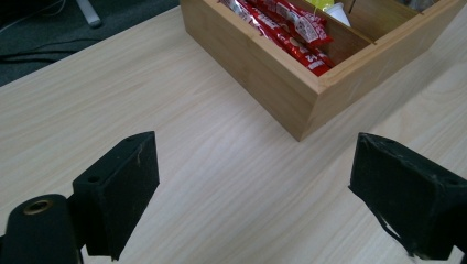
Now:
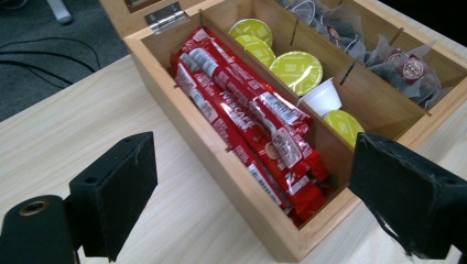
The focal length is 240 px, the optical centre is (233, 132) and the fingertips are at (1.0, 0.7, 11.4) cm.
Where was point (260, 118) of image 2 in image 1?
[285, 14]
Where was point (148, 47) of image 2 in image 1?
out of view
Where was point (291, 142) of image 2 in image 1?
[310, 25]
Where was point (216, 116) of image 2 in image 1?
[251, 18]
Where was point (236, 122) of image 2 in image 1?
[266, 23]
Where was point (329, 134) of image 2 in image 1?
[340, 30]
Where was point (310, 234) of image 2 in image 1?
[327, 78]
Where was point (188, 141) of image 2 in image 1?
[223, 62]
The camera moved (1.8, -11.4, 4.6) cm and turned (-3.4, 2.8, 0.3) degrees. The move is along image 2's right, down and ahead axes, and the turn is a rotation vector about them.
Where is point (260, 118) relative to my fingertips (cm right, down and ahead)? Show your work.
In image 1: (285, 14)
Lens distortion: small
Without the rotation = (285, 14) rotated by (3.4, -2.8, -0.3) degrees = (274, -3)
Parallax in y = -3 - 118 = -121 px
Pixels from centre = -3 - 132 = -135 px
Depth = (focal length * move down - pixels from centre * move ahead) / parallax = (240 * (-11.4) - (-135) * 4.6) / (-121) = (-2736 - (-621)) / (-121) = -2115 / (-121) = 17.5 cm
Right of the camera = (x - centre x) * depth / focal length = (260 - 233) * 17.5 / 240 = 2.0 cm
Down from the camera = (y - centre y) * depth / focal length = (118 - 132) * 17.5 / 240 = -1.0 cm
From the fingertips = (right, down, depth) - fingertips = (2.0, -1.0, 17.5) - (1.0, 0.7, 11.4) = (1.0, -1.7, 6.1) cm
Would closing now pinch that exact spot? no
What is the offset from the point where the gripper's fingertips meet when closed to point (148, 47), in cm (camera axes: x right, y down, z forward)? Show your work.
In image 1: out of view, so can't triangulate
Depth by eye ≈ 23.0 cm
Right of the camera ≈ -8.3 cm
Down from the camera ≈ -8.2 cm
From the fingertips = (right, down, depth) - fingertips = (-8.3, -8.2, 23.0) - (1.0, 0.7, 11.4) = (-9.3, -8.9, 11.6) cm
Would closing now pinch that exact spot? no
